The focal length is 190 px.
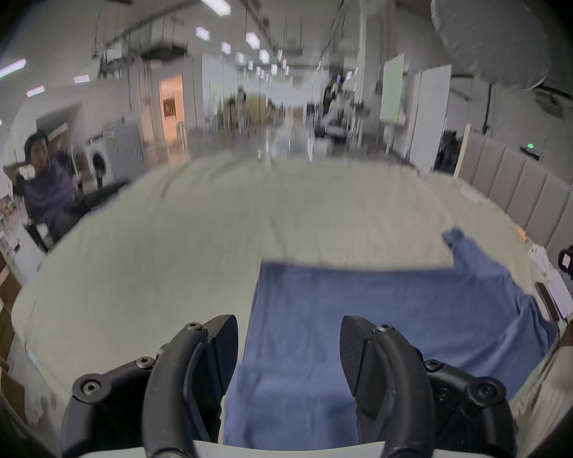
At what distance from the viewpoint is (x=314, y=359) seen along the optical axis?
20.8 cm

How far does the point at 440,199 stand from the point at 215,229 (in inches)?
32.69

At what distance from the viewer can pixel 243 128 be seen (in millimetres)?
5538

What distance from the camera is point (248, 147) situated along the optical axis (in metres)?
3.60

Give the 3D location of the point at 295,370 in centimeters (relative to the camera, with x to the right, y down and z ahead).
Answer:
(1.0, 17.4, 19.6)

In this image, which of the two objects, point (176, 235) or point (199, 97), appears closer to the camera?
point (176, 235)

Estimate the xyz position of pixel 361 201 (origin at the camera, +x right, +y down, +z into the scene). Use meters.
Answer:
(0.233, -0.087, 0.567)

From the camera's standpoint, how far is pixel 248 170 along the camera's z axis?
790 mm

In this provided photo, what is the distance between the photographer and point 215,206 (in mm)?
525

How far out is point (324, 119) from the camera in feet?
11.93

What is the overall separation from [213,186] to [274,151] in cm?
290.6

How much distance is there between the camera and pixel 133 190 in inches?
26.49

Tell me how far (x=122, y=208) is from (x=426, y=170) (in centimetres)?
339.0

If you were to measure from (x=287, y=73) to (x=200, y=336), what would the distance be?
7.51 m

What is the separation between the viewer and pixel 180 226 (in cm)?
44.5

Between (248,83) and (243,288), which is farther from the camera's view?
(248,83)

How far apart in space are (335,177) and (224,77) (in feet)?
24.15

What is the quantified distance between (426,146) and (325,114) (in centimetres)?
218.6

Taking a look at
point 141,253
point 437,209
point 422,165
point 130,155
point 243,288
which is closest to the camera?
point 243,288

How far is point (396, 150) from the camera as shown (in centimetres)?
345.9

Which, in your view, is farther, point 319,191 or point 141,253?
point 319,191

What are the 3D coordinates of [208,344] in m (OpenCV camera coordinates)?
(-0.035, 0.052, 0.072)

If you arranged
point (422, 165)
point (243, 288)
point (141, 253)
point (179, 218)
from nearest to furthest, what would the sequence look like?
point (243, 288)
point (141, 253)
point (179, 218)
point (422, 165)
